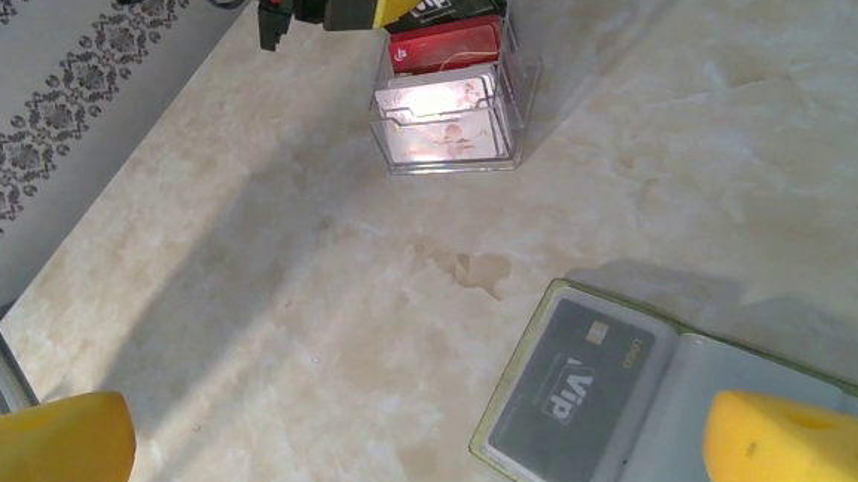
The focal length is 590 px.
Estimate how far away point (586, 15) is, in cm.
43.3
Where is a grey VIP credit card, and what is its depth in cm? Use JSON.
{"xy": [567, 402], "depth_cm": 28.7}
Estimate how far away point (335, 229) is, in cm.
45.0
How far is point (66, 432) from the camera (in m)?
0.077
